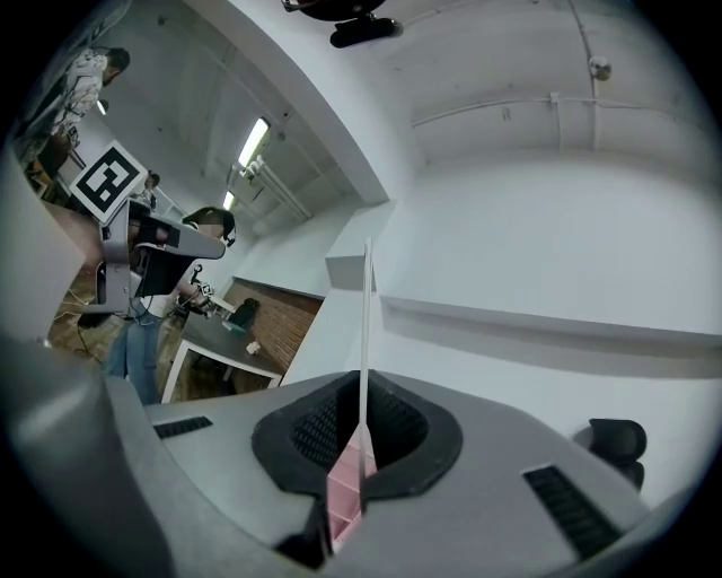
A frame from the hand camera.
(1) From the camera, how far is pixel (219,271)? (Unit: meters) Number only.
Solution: 4.75
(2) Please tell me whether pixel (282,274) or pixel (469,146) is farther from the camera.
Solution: pixel (282,274)
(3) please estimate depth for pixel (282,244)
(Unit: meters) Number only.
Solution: 2.95
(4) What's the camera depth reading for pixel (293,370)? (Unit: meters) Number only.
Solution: 0.95
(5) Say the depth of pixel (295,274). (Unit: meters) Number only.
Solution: 1.85
